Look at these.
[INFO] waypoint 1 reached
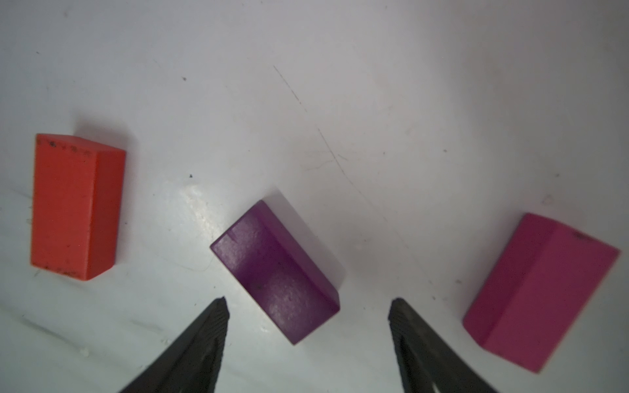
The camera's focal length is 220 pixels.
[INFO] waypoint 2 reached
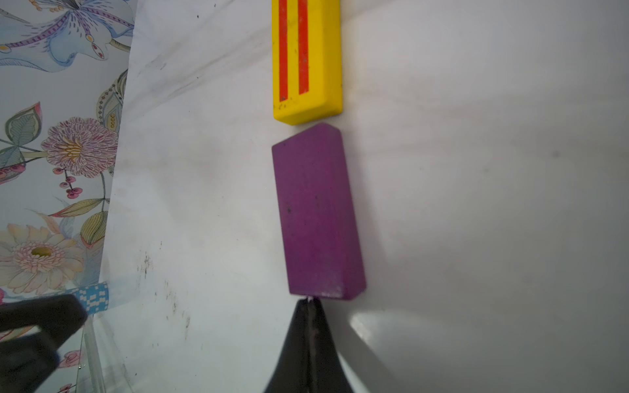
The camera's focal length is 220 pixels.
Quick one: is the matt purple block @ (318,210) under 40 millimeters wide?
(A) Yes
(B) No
(A)
